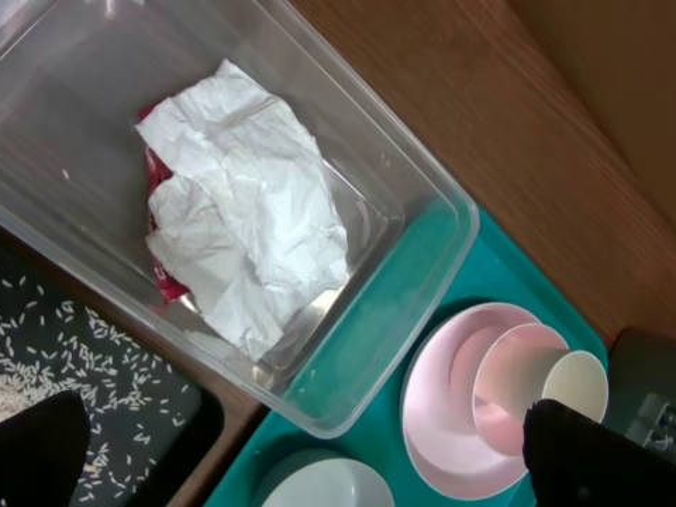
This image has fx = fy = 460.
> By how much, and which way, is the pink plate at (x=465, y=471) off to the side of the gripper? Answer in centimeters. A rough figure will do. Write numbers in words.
right fifteen centimetres
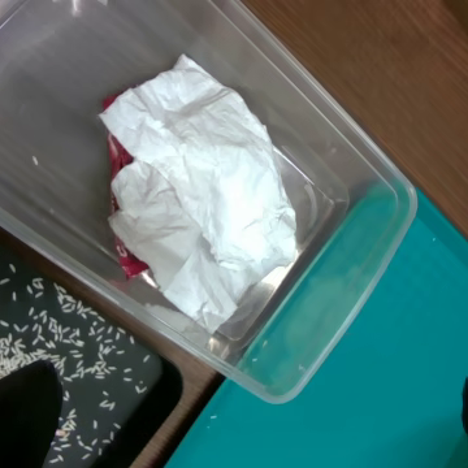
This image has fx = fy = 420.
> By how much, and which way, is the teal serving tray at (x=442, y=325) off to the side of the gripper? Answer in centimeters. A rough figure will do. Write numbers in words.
right nineteen centimetres
